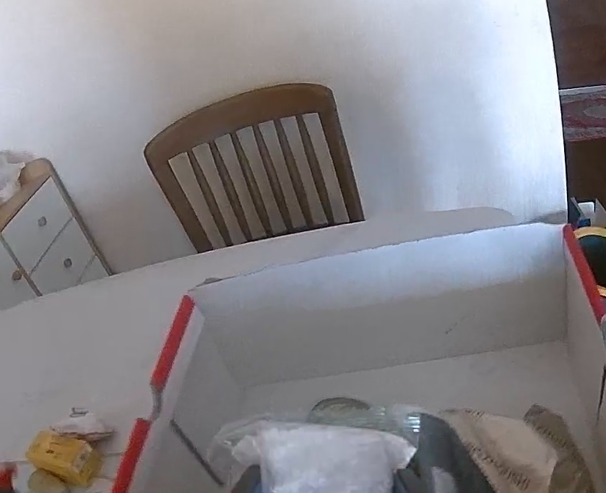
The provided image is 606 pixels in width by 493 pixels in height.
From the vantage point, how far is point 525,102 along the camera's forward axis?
3.867ft

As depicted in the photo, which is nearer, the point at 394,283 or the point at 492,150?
the point at 394,283

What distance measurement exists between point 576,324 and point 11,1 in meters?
1.36

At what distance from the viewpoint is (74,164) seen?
1.34 meters

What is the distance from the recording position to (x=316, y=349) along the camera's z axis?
412 millimetres

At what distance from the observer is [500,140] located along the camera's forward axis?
124.1 centimetres

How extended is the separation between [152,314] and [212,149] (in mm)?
711

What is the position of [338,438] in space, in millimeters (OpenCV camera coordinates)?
(9, 48, 130)

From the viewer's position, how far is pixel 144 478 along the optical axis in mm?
278

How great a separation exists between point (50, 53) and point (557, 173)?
129.7 cm

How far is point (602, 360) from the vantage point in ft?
0.84

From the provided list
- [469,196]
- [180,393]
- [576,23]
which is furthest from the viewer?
[576,23]

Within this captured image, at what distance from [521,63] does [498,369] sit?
0.98m

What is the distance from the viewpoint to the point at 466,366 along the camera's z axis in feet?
1.27

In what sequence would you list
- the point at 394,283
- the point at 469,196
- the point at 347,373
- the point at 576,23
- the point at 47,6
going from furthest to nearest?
the point at 576,23 → the point at 469,196 → the point at 47,6 → the point at 347,373 → the point at 394,283

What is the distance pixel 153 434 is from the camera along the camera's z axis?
11.80 inches

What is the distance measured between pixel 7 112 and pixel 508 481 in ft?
4.72

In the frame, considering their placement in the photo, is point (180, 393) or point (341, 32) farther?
point (341, 32)

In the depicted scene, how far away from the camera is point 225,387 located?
1.351 ft

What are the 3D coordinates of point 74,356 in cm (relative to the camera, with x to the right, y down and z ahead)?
(-27.0, 11.9, 58.3)

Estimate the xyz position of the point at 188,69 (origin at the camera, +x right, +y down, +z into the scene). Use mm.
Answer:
(-267, -423, 1198)

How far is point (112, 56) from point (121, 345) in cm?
88.0
